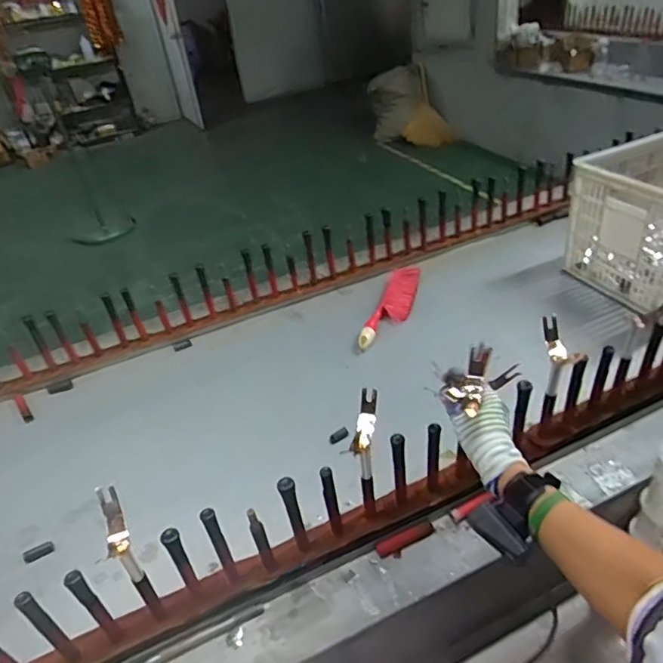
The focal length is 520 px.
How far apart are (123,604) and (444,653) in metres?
0.466

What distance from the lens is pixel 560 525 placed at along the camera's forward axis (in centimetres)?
52.1

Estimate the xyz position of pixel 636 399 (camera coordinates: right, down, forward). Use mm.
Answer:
(516, 114, 885)

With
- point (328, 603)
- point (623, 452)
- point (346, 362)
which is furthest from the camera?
point (346, 362)

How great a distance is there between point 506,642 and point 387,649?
174 mm

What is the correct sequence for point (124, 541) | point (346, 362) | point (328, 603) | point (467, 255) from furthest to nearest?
point (467, 255) → point (346, 362) → point (328, 603) → point (124, 541)

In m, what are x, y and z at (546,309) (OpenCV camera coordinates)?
(0.471, -0.049, 1.149)

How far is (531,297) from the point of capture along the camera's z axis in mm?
1164

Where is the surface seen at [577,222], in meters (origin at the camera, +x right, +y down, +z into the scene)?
(0.562, -0.249, 1.198)

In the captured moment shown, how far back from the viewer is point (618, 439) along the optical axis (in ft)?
2.771

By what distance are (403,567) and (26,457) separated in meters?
0.752

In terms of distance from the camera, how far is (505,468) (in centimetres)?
58.3

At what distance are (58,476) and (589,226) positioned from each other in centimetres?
123.1

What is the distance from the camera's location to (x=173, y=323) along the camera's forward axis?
3.926 feet

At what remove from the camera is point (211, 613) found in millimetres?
684

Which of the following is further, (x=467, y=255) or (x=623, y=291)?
(x=467, y=255)

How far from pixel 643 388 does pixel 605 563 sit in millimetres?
501

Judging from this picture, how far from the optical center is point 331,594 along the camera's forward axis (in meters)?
0.696

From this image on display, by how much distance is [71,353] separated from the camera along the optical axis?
3.711 ft

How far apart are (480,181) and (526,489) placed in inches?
39.96

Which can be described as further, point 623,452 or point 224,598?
point 623,452

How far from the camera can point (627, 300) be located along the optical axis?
110.4 centimetres

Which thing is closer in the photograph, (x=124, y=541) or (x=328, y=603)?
(x=124, y=541)
